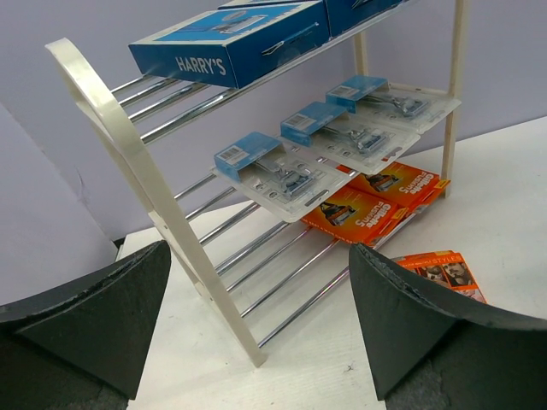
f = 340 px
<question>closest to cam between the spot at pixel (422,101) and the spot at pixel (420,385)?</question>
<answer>the spot at pixel (420,385)</answer>
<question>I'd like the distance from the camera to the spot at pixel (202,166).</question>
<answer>70.0 centimeters</answer>
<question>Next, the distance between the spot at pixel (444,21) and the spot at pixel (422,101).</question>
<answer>19.7 centimeters</answer>
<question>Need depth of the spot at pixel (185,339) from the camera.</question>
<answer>52.2 centimeters</answer>
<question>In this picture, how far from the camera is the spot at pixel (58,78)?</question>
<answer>54.6 centimeters</answer>
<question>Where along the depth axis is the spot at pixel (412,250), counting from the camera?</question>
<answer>54.0 centimeters</answer>
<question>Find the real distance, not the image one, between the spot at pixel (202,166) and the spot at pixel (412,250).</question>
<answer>43.2 centimeters</answer>
